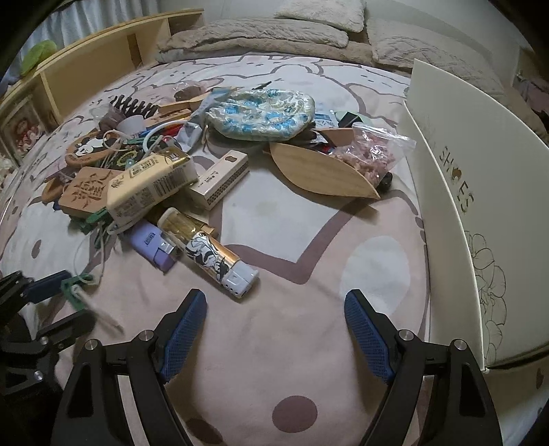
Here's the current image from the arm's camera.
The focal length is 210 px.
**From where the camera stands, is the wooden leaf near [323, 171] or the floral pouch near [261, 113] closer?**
the wooden leaf

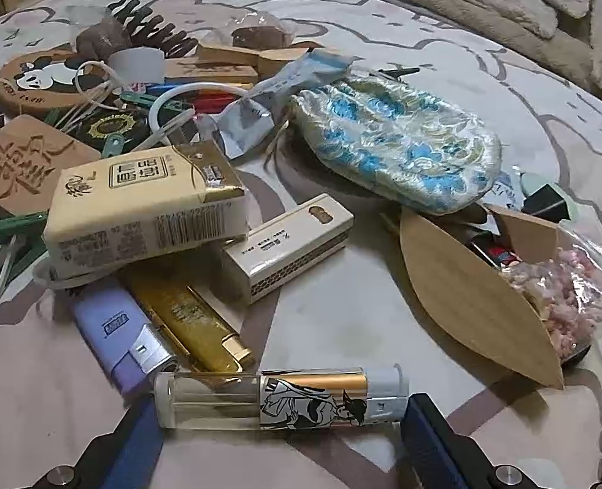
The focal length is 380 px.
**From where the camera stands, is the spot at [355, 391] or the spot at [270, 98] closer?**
the spot at [355, 391]

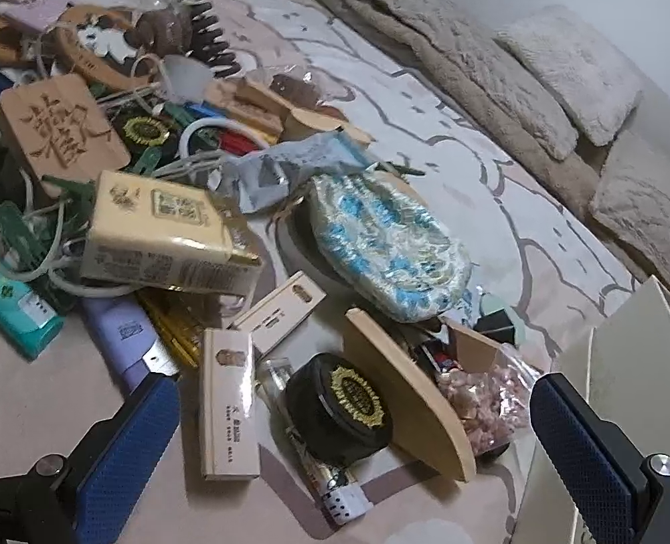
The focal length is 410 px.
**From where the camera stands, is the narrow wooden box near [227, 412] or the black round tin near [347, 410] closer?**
the narrow wooden box

